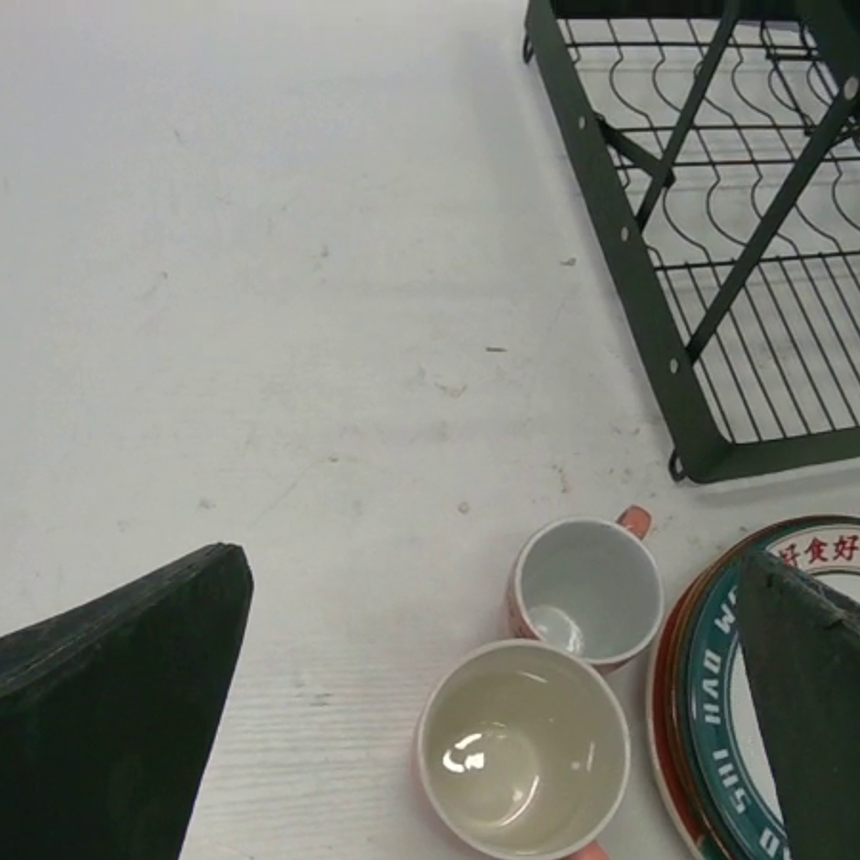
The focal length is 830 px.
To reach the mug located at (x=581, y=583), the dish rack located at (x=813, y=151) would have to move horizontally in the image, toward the left.
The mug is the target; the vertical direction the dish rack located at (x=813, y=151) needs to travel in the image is down.
